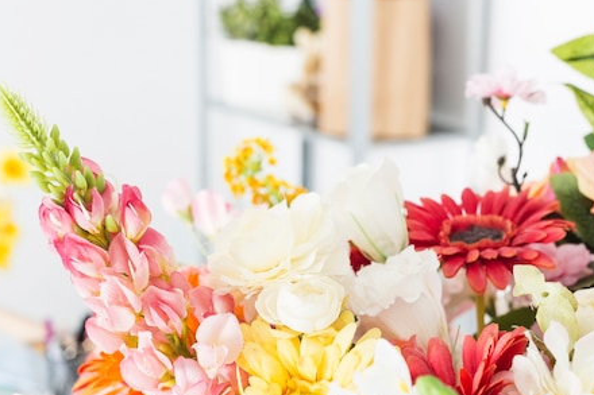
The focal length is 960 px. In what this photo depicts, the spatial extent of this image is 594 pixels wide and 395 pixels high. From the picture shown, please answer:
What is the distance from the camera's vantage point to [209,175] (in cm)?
247

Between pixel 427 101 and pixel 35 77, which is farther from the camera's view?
pixel 35 77

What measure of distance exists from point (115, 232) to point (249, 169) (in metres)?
0.19

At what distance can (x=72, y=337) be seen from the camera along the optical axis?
1.36 m

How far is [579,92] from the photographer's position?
506 millimetres

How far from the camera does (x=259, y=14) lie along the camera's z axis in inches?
79.3

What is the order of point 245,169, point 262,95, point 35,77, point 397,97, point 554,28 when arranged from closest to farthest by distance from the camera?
point 245,169 < point 554,28 < point 397,97 < point 262,95 < point 35,77

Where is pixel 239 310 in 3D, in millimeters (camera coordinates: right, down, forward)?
(-23, 46, 385)

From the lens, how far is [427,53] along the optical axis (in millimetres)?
1579

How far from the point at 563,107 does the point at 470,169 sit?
426mm

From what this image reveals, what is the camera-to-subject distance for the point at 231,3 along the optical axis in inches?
89.1

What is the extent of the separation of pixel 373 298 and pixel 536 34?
36.1 inches

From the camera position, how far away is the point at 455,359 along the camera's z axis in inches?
14.5

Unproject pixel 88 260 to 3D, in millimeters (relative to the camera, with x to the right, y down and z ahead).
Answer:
(-72, 22, 328)

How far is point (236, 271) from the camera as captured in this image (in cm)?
38

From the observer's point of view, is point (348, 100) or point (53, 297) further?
point (53, 297)

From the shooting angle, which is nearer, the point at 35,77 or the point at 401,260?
the point at 401,260

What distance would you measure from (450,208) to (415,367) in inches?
5.3

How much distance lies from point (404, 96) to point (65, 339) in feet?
2.20

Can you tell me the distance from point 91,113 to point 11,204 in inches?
41.4

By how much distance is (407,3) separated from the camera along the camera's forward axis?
154cm

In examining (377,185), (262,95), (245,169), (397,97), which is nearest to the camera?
(377,185)

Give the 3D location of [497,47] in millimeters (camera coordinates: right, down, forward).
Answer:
(288, -216, 1390)
